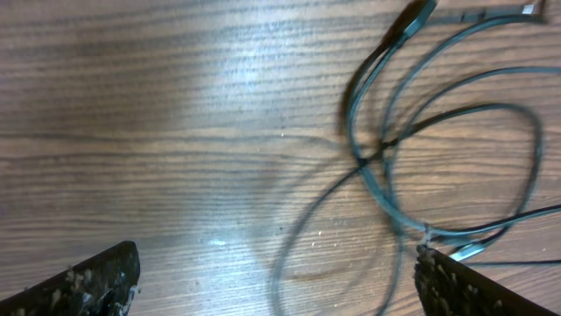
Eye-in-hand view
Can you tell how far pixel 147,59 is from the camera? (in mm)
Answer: 161 millimeters.
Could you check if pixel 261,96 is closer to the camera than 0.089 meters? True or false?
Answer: False.
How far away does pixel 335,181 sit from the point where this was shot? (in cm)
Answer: 21.8 centimeters.
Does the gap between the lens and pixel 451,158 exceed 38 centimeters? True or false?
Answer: False.
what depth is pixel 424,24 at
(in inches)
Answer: 8.0 inches.
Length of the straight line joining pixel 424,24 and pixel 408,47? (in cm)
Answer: 2.0 centimeters.
